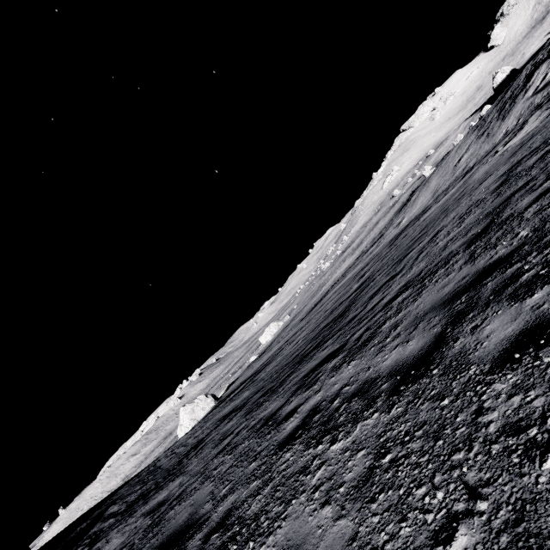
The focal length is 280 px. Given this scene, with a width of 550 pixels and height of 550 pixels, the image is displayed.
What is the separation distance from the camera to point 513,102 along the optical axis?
72.3 ft

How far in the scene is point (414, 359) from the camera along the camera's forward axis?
314 cm

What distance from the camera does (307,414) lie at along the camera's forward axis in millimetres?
4359

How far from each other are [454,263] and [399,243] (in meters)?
12.4

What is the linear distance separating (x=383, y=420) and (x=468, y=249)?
422cm

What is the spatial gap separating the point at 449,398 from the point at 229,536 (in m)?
2.72

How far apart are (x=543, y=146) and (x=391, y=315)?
7.70 meters

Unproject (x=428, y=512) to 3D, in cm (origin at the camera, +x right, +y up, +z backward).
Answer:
(83, -129, -149)

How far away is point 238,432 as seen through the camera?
7426mm

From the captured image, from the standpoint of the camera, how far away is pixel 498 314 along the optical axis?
8.49ft

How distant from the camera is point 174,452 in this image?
14.8m

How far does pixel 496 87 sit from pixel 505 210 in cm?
7898

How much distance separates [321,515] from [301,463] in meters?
1.04

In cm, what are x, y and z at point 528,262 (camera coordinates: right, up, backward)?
(277, 14, -300)

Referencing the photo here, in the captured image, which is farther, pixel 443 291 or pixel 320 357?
pixel 320 357

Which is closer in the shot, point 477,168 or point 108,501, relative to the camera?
point 108,501

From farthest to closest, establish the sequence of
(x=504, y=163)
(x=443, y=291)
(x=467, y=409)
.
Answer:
1. (x=504, y=163)
2. (x=443, y=291)
3. (x=467, y=409)

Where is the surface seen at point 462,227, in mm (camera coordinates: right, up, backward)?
(5089, 1293, -7453)

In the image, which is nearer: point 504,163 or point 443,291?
point 443,291

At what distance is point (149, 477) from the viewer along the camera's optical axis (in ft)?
44.1

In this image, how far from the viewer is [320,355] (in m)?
7.66

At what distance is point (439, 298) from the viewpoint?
13.8ft

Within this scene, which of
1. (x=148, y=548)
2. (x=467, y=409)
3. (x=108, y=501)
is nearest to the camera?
(x=467, y=409)
